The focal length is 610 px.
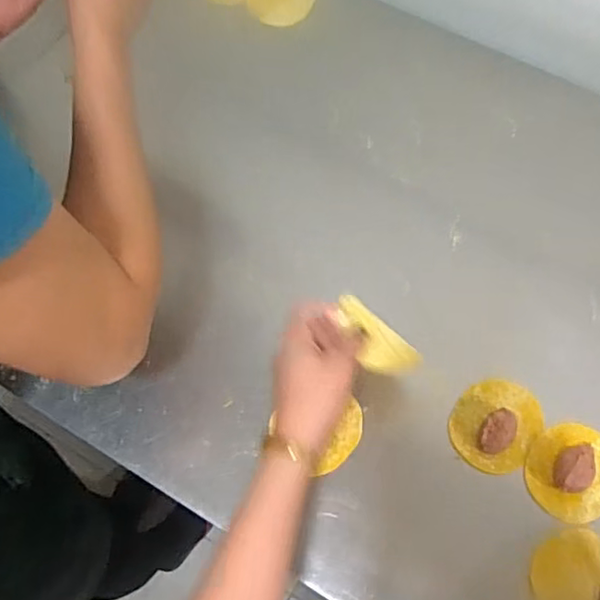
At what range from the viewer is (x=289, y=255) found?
2.034ft

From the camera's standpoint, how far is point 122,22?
0.49 meters

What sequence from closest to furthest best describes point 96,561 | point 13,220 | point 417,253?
point 13,220 → point 417,253 → point 96,561

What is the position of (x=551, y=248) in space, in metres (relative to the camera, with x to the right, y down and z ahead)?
(0.256, -0.048, 0.598)

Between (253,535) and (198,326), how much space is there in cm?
25.8

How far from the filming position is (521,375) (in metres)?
0.56

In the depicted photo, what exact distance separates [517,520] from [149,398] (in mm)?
342

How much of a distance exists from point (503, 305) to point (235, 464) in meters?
0.30

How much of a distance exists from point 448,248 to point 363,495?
0.26 meters

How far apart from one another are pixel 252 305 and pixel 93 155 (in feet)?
0.67

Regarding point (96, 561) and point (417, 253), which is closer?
point (417, 253)

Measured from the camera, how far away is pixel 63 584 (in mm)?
660

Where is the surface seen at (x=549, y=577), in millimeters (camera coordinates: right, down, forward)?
(206, 229, 466)

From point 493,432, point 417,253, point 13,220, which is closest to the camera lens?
point 13,220

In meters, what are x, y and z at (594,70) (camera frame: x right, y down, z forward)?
(0.335, -0.255, 0.682)

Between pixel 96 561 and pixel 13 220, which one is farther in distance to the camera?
pixel 96 561

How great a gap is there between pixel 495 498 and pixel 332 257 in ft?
0.91

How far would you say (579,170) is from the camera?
0.62 meters

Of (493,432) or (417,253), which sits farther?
(417,253)

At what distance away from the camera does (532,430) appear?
0.52 meters

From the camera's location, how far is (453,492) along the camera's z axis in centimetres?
50.6

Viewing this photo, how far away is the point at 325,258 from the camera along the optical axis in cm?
61.7

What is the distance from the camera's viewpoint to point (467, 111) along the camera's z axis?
0.66 meters
